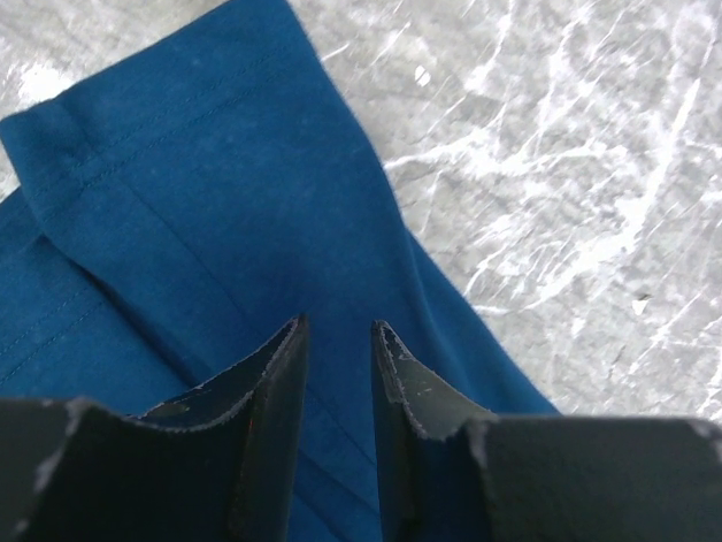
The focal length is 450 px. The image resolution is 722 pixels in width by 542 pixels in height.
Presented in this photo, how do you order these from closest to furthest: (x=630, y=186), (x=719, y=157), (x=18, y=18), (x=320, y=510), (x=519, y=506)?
(x=519, y=506) < (x=18, y=18) < (x=320, y=510) < (x=630, y=186) < (x=719, y=157)

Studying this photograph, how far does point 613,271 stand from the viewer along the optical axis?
0.24 m

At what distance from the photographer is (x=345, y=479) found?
181mm

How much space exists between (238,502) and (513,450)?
0.165 ft

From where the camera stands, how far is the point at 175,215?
0.14 m

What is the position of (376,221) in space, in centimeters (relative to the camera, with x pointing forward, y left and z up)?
(16.9, -0.6, 1.8)

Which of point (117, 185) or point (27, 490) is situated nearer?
point (27, 490)

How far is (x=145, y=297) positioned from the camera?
143 millimetres

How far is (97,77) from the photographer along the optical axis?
135 millimetres

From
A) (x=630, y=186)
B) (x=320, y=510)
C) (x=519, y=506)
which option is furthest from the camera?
(x=630, y=186)

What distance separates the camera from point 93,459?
0.04 metres

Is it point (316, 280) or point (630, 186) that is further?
point (630, 186)

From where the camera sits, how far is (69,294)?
0.14 meters

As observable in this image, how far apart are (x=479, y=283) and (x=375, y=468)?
9.3 centimetres

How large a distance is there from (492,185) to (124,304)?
157mm

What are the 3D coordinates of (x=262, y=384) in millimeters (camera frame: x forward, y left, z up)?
(89, 20, -23)

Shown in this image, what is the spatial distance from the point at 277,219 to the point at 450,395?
0.311 feet

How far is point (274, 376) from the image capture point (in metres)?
0.09

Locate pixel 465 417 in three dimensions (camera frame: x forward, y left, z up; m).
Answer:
(0.074, -0.017, -0.024)

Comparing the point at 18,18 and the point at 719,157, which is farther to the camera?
the point at 719,157

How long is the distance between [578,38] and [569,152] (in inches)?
2.09

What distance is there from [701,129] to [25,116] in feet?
1.04

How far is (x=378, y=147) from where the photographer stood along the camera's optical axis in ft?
0.60
